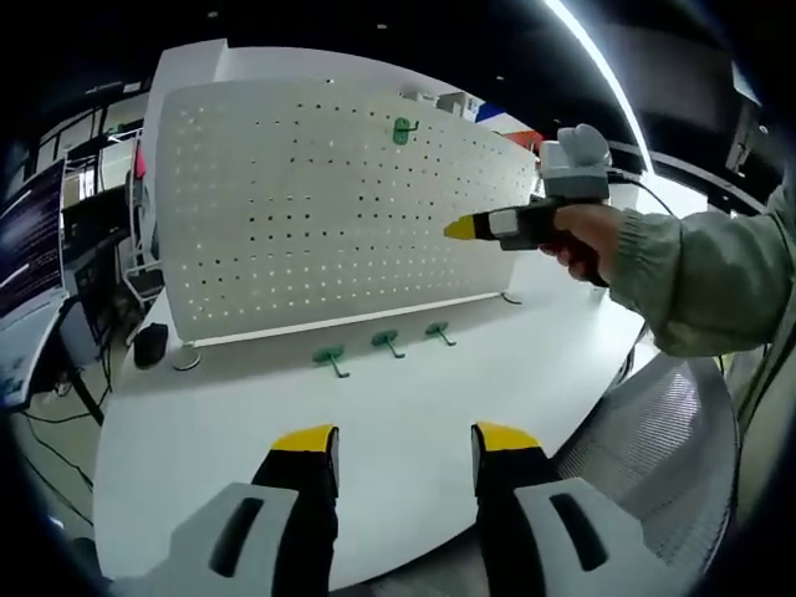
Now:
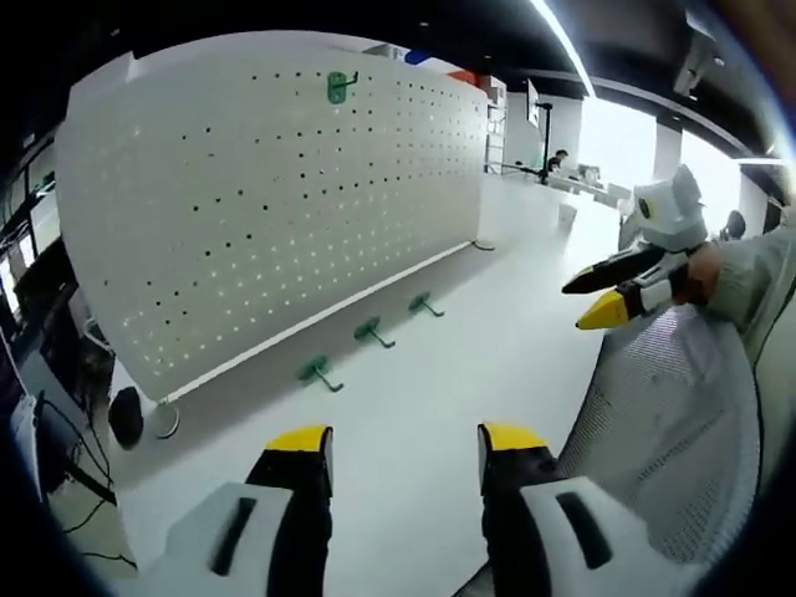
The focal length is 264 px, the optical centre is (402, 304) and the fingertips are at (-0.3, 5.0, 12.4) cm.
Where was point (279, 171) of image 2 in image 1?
[339, 188]
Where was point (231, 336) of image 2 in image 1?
[269, 310]
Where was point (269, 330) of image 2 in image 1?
[301, 317]
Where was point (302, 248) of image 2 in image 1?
[347, 257]
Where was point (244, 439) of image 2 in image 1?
[250, 393]
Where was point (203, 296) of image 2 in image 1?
[252, 270]
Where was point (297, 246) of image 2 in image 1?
[343, 255]
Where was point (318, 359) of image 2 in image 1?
[335, 349]
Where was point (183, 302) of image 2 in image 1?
[237, 269]
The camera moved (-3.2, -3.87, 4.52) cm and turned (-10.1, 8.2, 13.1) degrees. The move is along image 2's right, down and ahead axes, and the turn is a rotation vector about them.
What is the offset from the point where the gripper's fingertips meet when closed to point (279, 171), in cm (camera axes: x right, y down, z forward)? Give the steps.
In image 1: (339, 188)
Lens distortion: too large to triangulate
Depth ~ 24.2 cm
Right of the camera ~ -13.7 cm
Down from the camera ~ -14.7 cm
From the fingertips = (right, down, depth) - fingertips = (-13.7, -14.7, 24.2) - (-0.3, 5.0, 12.4) = (-13.4, -19.7, 11.8) cm
Between the fingers? no
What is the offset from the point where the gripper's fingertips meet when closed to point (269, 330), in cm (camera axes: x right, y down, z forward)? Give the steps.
In image 1: (301, 317)
Lens distortion: small
Corrected for the turn = (301, 317) rotated by (10.1, -8.2, -13.1) degrees = (256, 299)
Disparity in y = 299 - 330 = -31 px
Pixels from centre = 299 - 304 = -5 px
Depth = (focal length * move down - pixels from centre * move ahead) / disparity = (264 * (-3.87) - (-5) * 4.52) / (-31) = (-1021.68 - (-22.6)) / (-31) = -999.08 / (-31) = 32.2 cm
Right of the camera ~ -18.0 cm
Down from the camera ~ 3.5 cm
From the fingertips = (right, down, depth) - fingertips = (-18.0, 3.5, 32.2) - (-0.3, 5.0, 12.4) = (-17.7, -1.5, 19.8) cm
Between the fingers? no
